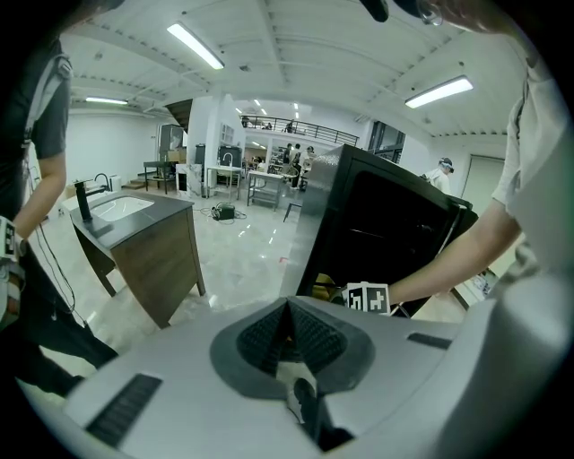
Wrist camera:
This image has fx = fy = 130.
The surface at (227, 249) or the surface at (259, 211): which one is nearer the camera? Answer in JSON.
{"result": "surface at (227, 249)"}
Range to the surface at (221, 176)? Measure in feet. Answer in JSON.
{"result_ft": 10.9}
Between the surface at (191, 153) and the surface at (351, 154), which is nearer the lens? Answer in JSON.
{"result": "surface at (351, 154)"}
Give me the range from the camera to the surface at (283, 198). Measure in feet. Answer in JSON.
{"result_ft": 12.0}
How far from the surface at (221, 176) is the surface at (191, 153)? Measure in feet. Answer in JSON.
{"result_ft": 3.6}
